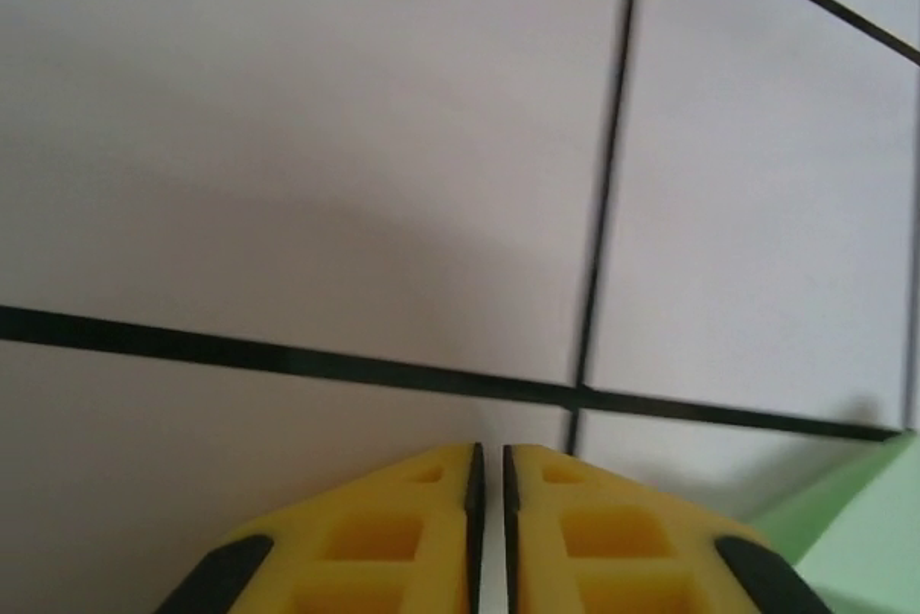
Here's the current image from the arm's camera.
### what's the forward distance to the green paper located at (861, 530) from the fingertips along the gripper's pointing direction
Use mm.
Approximately 15mm

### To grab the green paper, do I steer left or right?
Right

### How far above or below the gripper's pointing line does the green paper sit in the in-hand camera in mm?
32mm down

